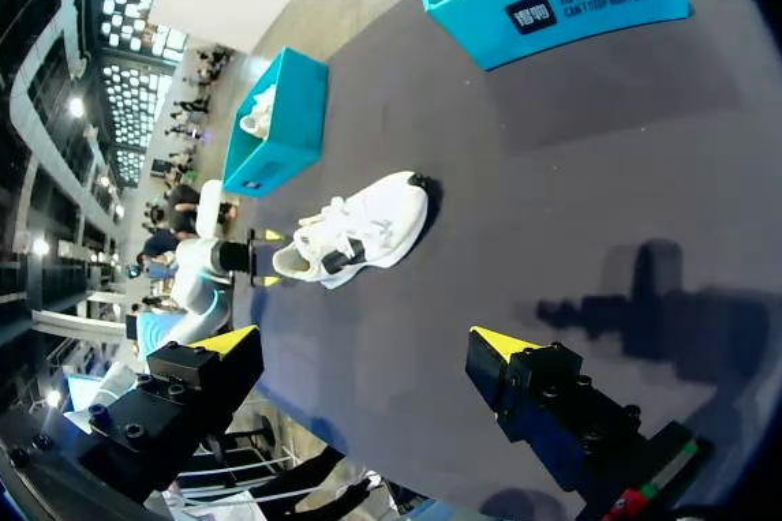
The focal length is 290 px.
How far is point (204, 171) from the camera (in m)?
5.745
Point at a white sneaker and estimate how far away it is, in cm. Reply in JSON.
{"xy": [371, 227], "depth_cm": 37.1}
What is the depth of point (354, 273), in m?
0.489
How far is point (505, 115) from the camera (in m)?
0.323
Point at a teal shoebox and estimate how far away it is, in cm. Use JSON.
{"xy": [259, 165], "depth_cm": 66.1}
